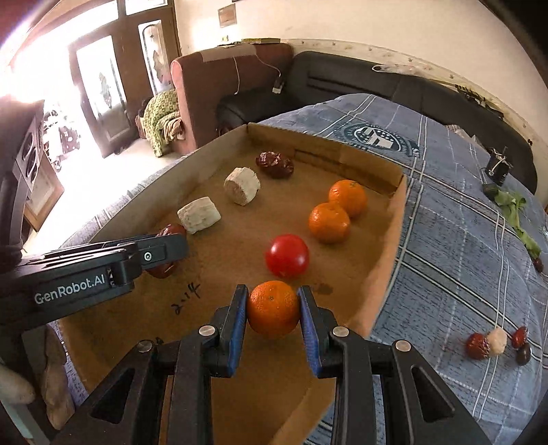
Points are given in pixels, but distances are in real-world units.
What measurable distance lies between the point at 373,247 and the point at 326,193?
0.073 m

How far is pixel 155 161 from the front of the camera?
1.796 meters

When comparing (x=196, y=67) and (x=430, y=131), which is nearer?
(x=430, y=131)

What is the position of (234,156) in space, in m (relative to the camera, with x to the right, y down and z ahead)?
(-0.045, -0.100, 0.250)

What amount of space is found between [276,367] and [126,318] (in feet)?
0.391

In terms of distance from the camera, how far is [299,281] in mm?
147

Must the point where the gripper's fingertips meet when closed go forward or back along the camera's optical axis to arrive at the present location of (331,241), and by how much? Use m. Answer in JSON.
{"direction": "forward", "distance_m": 0.029}

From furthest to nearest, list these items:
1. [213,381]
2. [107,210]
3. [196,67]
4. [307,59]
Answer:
[307,59]
[196,67]
[107,210]
[213,381]

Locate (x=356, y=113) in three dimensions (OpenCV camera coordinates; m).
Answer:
(0.180, -0.257, 0.363)

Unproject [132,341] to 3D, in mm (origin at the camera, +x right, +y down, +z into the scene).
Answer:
(-103, 79, 117)

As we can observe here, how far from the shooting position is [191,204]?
16.5 centimetres

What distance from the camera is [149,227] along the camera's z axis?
18.6cm

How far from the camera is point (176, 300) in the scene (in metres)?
0.139

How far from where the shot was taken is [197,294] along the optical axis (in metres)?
0.142

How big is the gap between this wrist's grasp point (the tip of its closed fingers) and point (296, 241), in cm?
3.8

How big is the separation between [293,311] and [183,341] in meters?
0.058

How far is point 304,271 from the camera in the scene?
13.8cm

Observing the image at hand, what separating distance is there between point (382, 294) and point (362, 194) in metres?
0.098

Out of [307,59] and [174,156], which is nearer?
[307,59]

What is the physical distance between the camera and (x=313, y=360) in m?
0.071

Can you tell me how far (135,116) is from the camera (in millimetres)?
2160

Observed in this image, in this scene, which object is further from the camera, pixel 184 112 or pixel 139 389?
pixel 184 112

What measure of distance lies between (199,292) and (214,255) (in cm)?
3.4

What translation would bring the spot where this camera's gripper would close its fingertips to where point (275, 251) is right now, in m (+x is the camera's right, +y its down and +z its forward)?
(0.002, -0.026, 0.007)

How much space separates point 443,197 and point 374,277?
7.17 inches

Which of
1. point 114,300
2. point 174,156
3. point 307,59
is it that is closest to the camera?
point 114,300

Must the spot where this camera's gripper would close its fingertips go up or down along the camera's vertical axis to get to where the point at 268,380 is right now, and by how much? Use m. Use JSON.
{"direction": "down", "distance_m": 0.051}
